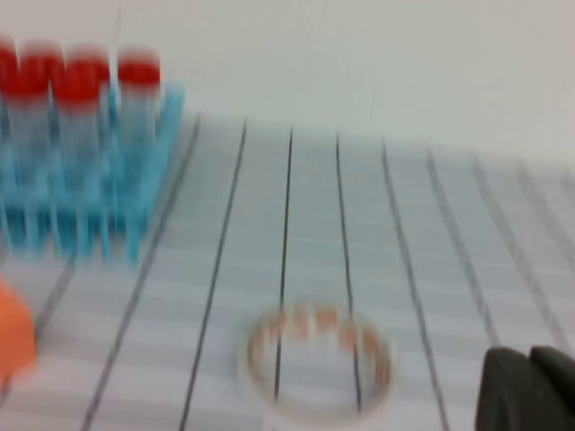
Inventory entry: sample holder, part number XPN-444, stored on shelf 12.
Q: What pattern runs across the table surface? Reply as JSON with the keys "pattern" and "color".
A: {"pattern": "lines", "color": "dark"}
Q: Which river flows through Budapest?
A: The Danube
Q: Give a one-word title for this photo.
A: Tabletop
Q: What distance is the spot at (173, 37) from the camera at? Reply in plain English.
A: Relative to the camera, the spot at (173, 37) sits at a depth of 23.1 inches.
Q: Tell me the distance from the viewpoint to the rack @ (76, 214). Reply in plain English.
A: The rack @ (76, 214) sits 16.0 inches from the camera.
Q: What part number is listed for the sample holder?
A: XPN-444
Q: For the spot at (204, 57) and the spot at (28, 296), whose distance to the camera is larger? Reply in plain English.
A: Between the spot at (204, 57) and the spot at (28, 296), the object deeper in the scene is the spot at (204, 57).
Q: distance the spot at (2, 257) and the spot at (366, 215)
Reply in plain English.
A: Between the spot at (2, 257) and the spot at (366, 215), the distance is 11.4 inches.
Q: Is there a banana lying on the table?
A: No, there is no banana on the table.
